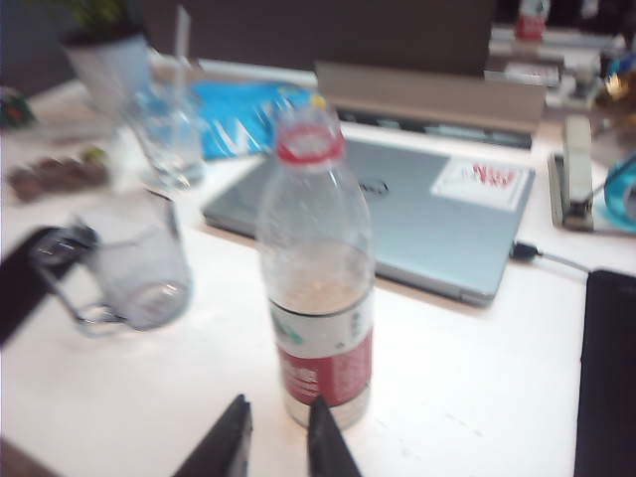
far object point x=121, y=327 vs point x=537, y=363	Point x=121, y=327
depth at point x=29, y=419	334 mm
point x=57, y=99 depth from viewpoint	862 mm
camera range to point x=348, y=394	288 mm
